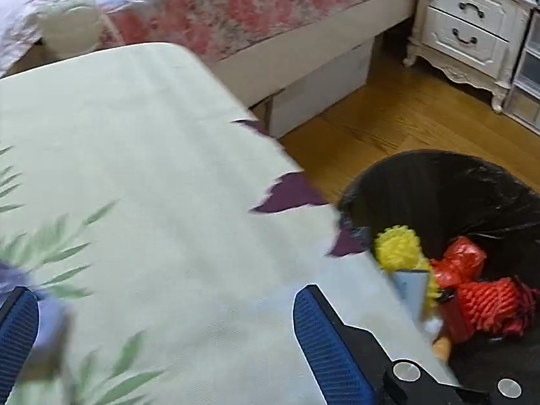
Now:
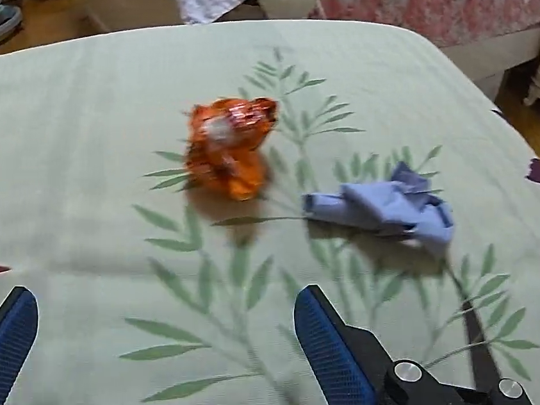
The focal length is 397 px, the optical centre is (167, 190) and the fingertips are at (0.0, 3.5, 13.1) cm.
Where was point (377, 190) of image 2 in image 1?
out of view
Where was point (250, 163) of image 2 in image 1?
out of view
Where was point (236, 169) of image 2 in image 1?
out of view
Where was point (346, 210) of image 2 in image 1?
out of view
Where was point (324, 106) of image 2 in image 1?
out of view
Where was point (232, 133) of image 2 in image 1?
out of view
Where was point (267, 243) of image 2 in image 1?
out of view
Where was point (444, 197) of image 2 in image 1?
[79, 279]
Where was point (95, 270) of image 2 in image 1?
out of view
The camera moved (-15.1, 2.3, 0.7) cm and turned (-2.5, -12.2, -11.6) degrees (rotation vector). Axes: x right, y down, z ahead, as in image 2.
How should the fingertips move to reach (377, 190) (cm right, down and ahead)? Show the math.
Match in image 1: out of view, so can't triangulate
Depth by eye ~ 15.2 cm
Right of the camera ~ 9.0 cm
Down from the camera ~ 0.0 cm
Offset = (right, down, depth) - fingertips = (9.0, 0.0, 15.2) - (0.0, 3.5, 13.1) = (9.0, -3.5, 2.1) cm
Between the fingers? no
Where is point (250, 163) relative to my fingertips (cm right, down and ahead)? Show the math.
Match in image 1: out of view, so can't triangulate
Depth by eye ~ 16.7 cm
Right of the camera = (x - centre x) * depth / focal length = (250 - 167) * 16.7 / 397 = 3.5 cm
Down from the camera = (y - centre y) * depth / focal length = (163 - 190) * 16.7 / 397 = -1.1 cm
Offset = (right, down, depth) - fingertips = (3.5, -1.1, 16.7) - (0.0, 3.5, 13.1) = (3.5, -4.6, 3.6) cm
Between the fingers? no
